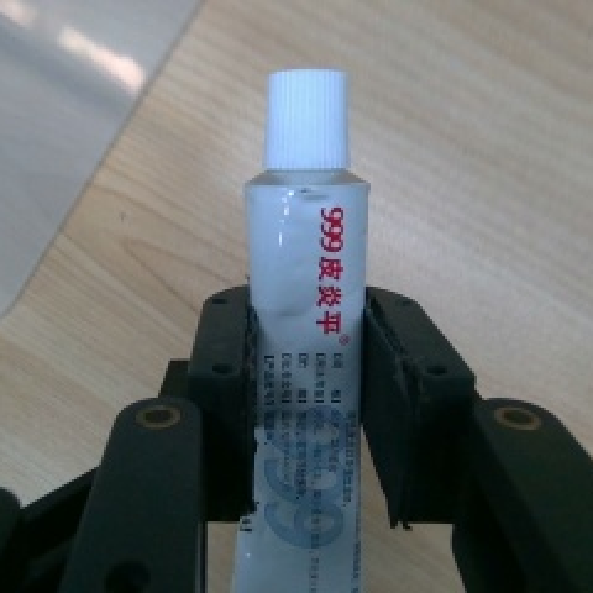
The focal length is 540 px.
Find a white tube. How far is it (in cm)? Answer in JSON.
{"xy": [307, 196], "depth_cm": 8.7}
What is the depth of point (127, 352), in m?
0.171
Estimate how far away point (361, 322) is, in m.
0.095
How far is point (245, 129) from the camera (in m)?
0.169
